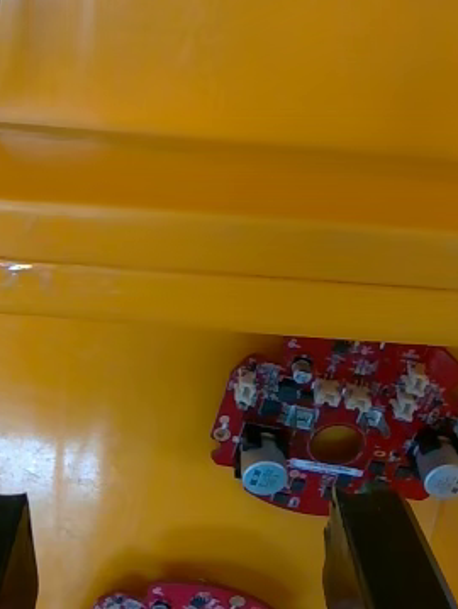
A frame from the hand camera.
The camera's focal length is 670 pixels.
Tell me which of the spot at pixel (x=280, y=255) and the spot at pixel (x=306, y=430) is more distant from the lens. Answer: the spot at pixel (x=306, y=430)
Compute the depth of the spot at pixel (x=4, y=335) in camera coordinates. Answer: 9.2 inches
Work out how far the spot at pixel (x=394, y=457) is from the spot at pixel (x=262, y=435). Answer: 2.0 inches
